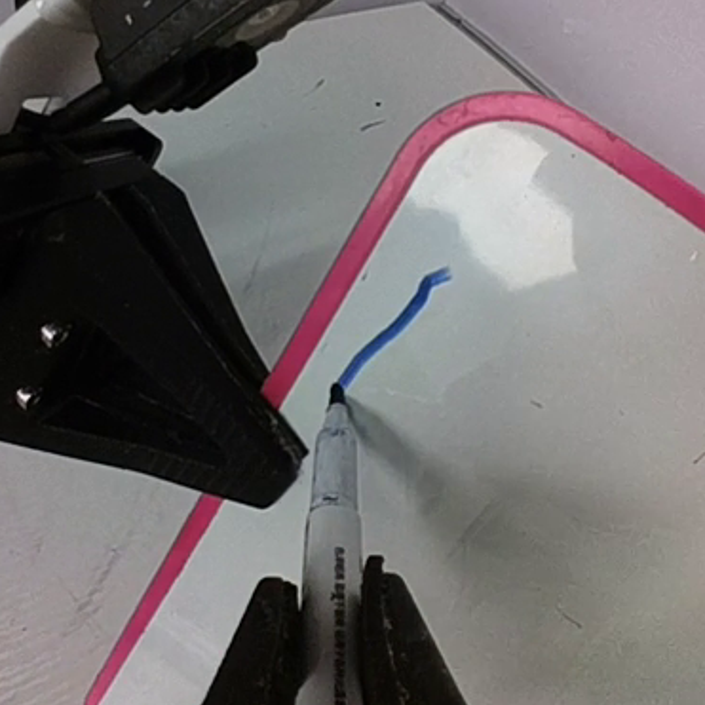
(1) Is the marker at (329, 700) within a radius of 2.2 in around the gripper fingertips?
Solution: Yes
